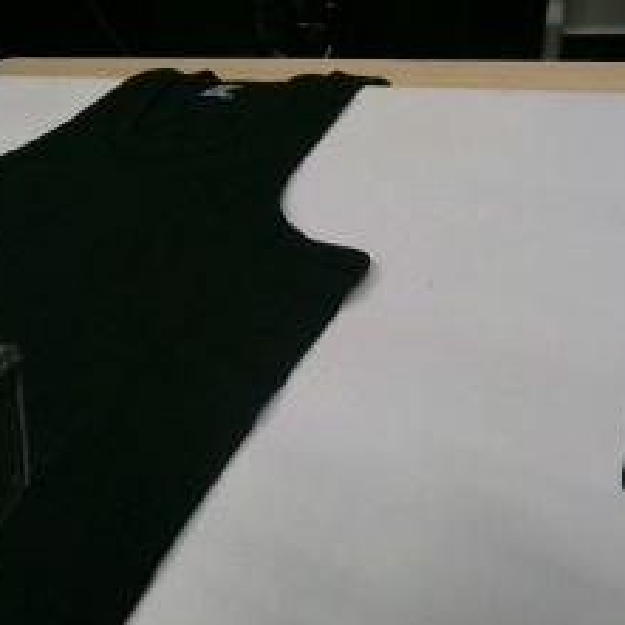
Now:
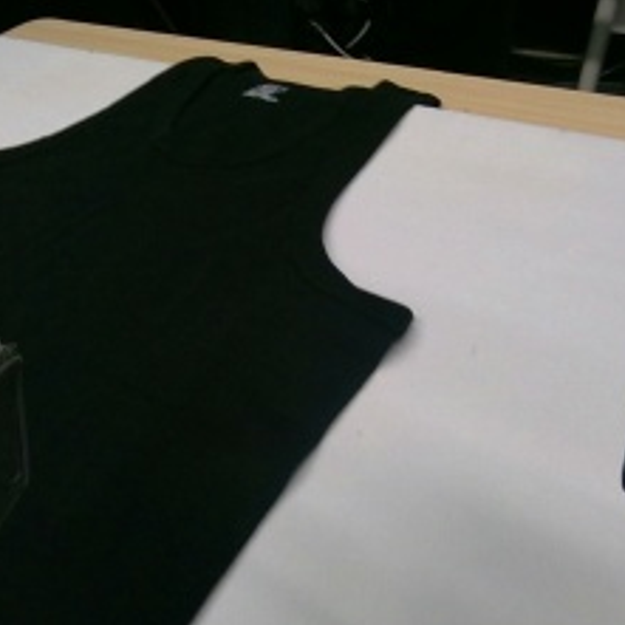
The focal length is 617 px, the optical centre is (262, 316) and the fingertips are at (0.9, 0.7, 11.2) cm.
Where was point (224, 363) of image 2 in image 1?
[190, 322]
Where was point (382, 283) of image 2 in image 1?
[339, 234]
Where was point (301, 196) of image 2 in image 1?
[259, 172]
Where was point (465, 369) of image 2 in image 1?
[424, 299]
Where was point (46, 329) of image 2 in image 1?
[16, 316]
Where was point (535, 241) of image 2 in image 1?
[487, 184]
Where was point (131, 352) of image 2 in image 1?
[98, 324]
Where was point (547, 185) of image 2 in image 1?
[495, 136]
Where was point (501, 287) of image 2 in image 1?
[456, 225]
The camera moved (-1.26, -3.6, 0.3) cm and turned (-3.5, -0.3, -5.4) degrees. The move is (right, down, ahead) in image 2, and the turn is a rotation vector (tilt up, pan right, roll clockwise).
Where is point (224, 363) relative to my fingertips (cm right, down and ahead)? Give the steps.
Match in image 1: (190, 322)
Lens distortion: small
With the camera's turn undone = (190, 322) rotated by (3.5, 0.3, 5.4) degrees = (195, 278)
Shift in y = 278 - 363 = -85 px
Pixels from centre = 278 - 316 = -38 px
Depth = (focal length * move down - pixels from centre * move ahead) / shift = (617 * (-3.6) - (-38) * 0.3) / (-85) = (-2221.2 - (-11.4)) / (-85) = -2209.8 / (-85) = 26.0 cm
Right of the camera = (x - centre x) * depth / focal length = (224 - 262) * 26.0 / 617 = -1.6 cm
Down from the camera = (y - centre y) * depth / focal length = (363 - 316) * 26.0 / 617 = 2.0 cm
Offset = (right, down, depth) - fingertips = (-1.6, 2.0, 26.0) - (0.9, 0.7, 11.2) = (-2.5, 1.3, 14.8) cm
Between the fingers? no
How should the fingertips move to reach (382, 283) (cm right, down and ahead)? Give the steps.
Match in image 1: (339, 234)
Lens distortion: small
With the camera's turn undone = (339, 234) rotated by (3.5, 0.3, 5.4) degrees = (352, 203)
Shift in y = 203 - 283 = -80 px
Pixels from centre = 203 - 316 = -113 px
Depth = (focal length * move down - pixels from centre * move ahead) / shift = (617 * (-3.6) - (-113) * 0.3) / (-80) = (-2221.2 - (-33.9)) / (-80) = -2187.3 / (-80) = 27.3 cm
Right of the camera = (x - centre x) * depth / focal length = (382 - 262) * 27.3 / 617 = 5.3 cm
Down from the camera = (y - centre y) * depth / focal length = (283 - 316) * 27.3 / 617 = -1.5 cm
Offset = (right, down, depth) - fingertips = (5.3, -1.5, 27.3) - (0.9, 0.7, 11.2) = (4.4, -2.2, 16.1) cm
Between the fingers? no
